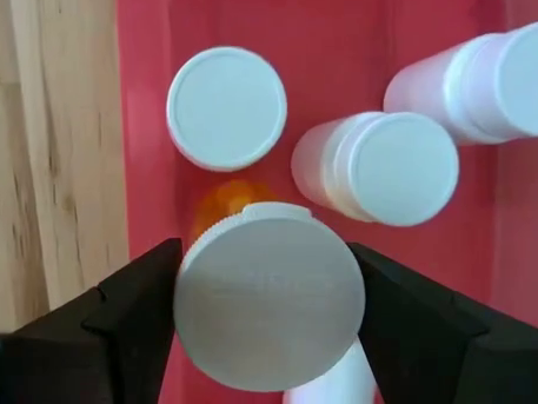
the white bottle seen at column 376, row 158 lateral offset from the jaws - right by 3.4 cm
Vertical gripper aim correction toward the white cap seen at column 226, row 93 (wrist cam) - up
the white cap seen at column 226, row 93 left-right relation to gripper - left
vertical aim offset for the white bottle seen at column 376, row 158, gripper frame - up by 2.6 cm
remaining stroke from the jaw tips to the white bottle seen at column 376, row 158 - 1.9 cm
